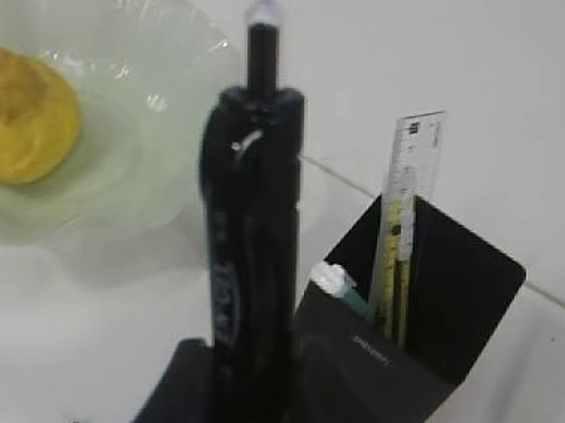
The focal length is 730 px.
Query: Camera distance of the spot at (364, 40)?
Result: ~22.2 inches
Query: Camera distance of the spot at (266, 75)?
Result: ~3.6 inches
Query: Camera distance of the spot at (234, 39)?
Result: ~21.2 inches
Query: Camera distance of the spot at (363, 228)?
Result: ~13.1 inches
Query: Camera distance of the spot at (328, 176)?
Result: ~18.8 inches
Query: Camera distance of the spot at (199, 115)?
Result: ~18.1 inches
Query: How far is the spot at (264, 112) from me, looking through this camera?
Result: ~3.6 inches
